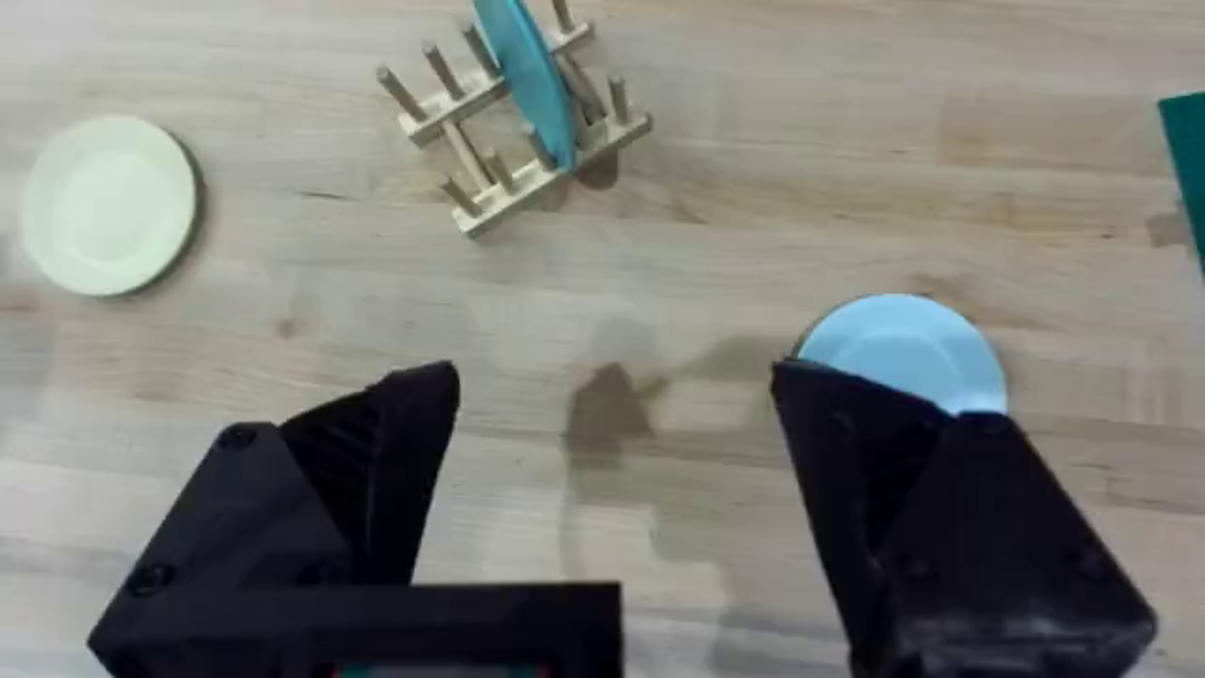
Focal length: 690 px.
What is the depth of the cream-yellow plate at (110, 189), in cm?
44.8
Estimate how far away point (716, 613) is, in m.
0.38
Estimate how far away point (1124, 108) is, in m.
0.39
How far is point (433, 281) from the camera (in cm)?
41.3
